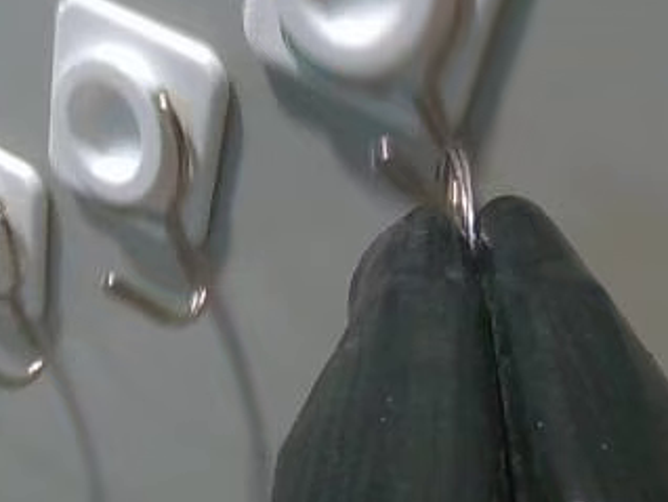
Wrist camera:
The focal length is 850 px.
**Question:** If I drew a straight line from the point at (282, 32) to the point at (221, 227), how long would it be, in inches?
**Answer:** 1.7 in

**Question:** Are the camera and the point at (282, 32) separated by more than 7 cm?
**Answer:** yes

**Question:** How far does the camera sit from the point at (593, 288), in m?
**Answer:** 0.077 m

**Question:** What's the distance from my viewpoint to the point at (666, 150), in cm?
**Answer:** 10.7 cm

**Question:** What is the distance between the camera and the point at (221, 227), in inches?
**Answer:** 6.3 in

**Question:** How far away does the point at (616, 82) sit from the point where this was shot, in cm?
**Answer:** 10.7 cm

